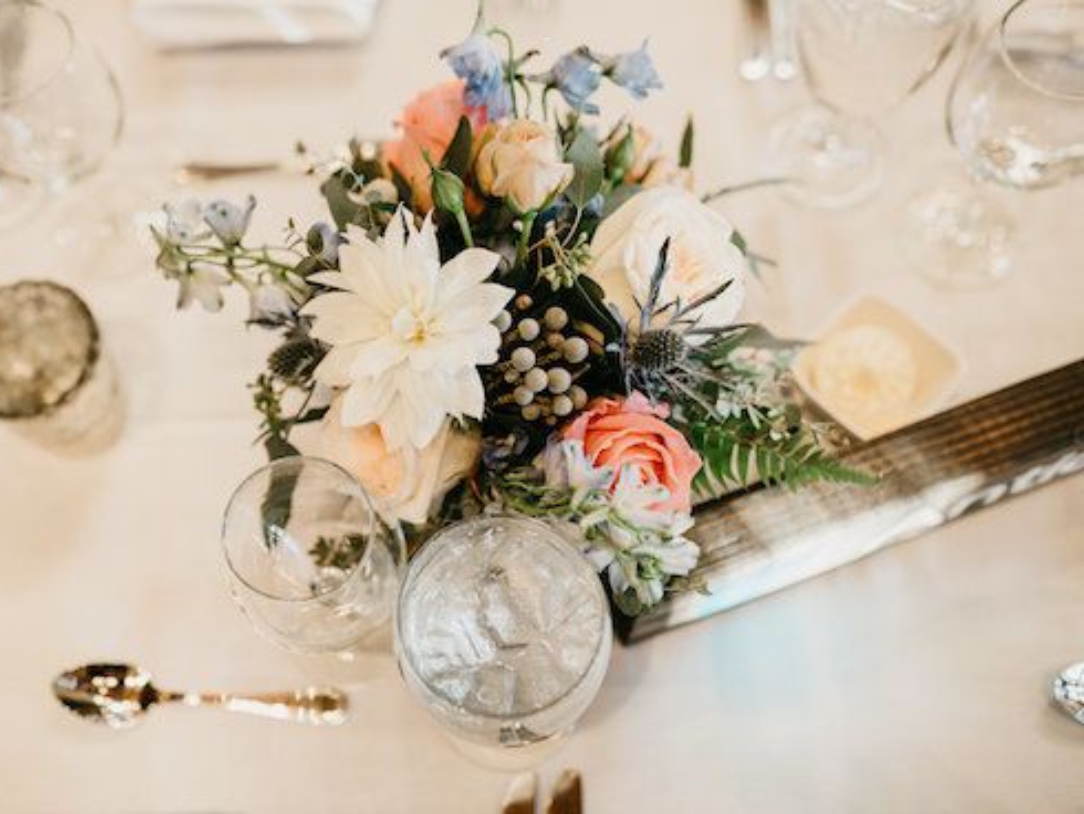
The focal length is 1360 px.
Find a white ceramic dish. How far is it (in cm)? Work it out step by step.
Location: (881, 368)
Edges: (795, 361), (959, 377)
Span in the image = √((959 - 795)² + (377 - 361)²) = 165 px
Real span ≈ 8.9 cm
Depth = focal length × real span / span in the image = 1360 × 8.9 / 165 = 73.4 cm
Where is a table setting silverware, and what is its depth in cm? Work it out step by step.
Location: (140, 695)
Edges: (51, 689), (346, 708)
Span in the image = √((346 - 51)² + (708 - 689)²) = 296 px
Real span ≈ 15.4 cm
Depth = focal length × real span / span in the image = 1360 × 15.4 / 296 = 70.8 cm
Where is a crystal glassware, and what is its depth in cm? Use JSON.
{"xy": [1005, 138], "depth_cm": 72.3}
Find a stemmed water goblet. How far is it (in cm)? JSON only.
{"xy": [47, 116], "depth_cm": 76.0}
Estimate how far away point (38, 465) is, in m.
0.772
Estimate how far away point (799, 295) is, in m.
0.774
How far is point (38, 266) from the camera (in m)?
0.823
